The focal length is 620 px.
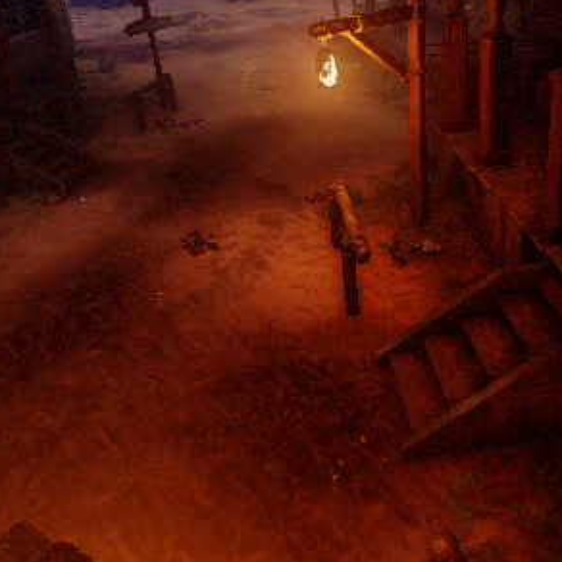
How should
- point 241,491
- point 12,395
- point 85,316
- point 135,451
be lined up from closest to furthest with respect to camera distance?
point 241,491 → point 135,451 → point 12,395 → point 85,316

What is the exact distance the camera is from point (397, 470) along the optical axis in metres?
5.29

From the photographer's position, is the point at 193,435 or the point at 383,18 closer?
the point at 193,435

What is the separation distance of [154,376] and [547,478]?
3753mm

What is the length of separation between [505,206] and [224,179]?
217 inches

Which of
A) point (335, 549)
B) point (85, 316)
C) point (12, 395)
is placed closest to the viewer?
point (335, 549)

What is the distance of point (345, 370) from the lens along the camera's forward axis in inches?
250

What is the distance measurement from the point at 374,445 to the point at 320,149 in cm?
730

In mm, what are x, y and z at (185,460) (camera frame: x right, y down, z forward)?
(-785, 1459, 5666)

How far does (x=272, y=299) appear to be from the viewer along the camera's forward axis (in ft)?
24.7

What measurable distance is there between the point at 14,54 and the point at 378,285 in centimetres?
1306

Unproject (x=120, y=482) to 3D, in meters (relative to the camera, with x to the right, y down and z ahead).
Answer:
(-1.30, 1.59, 5.57)

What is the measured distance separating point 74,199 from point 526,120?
764 centimetres

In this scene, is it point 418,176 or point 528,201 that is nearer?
point 528,201

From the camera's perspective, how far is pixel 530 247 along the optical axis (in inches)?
259

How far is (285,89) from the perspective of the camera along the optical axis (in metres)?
15.7

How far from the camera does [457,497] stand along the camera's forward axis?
16.4 ft

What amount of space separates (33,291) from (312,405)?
432 cm

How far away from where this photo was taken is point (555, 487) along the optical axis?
493 cm

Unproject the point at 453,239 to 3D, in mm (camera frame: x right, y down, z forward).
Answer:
(2329, -589, 8193)

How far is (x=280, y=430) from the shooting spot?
19.1ft

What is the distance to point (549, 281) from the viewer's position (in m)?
5.70

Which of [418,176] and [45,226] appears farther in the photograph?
[45,226]
